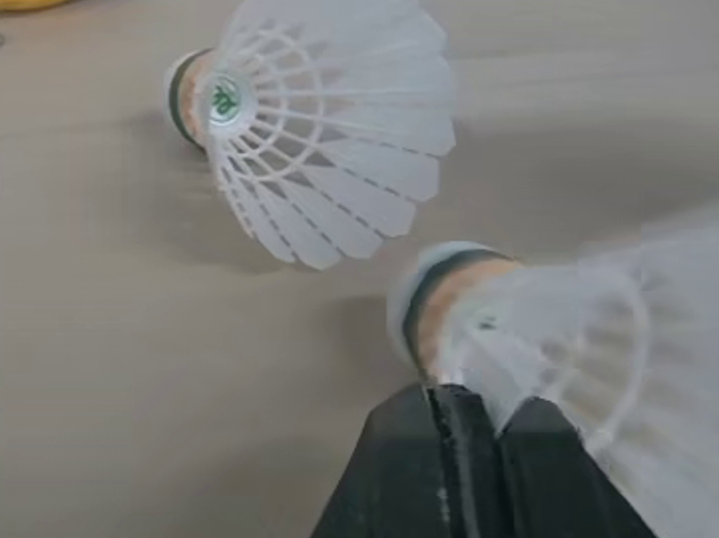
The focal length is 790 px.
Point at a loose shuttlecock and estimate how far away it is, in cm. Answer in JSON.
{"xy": [325, 108], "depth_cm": 17.6}
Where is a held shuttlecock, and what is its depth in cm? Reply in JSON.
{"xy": [686, 397], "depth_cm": 11.5}
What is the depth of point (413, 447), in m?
0.075
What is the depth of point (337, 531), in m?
0.068
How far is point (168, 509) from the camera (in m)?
0.112
